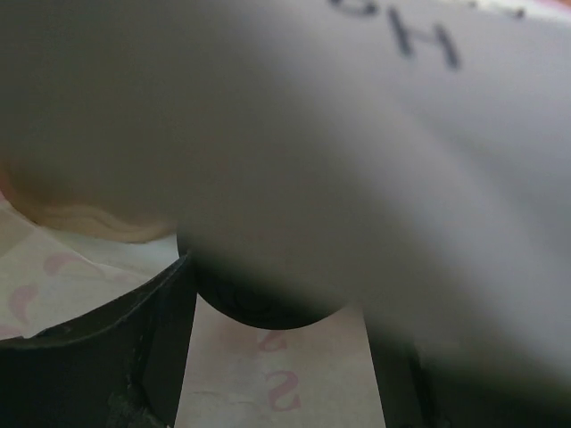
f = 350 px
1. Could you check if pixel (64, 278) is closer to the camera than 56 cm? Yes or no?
yes
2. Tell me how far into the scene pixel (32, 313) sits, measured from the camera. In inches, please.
9.6 in
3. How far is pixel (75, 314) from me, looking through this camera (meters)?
0.248 m
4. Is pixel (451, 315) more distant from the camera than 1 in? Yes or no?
yes
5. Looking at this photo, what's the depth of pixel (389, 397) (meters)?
0.111 m
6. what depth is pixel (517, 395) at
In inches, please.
2.2 in
